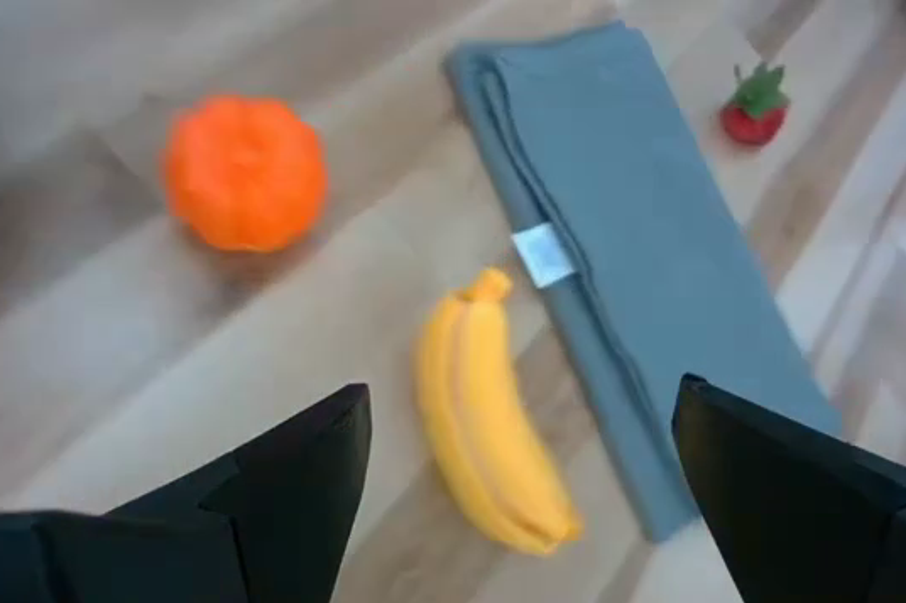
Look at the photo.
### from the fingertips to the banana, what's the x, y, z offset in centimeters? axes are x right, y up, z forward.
(0.1, -3.6, 6.9)

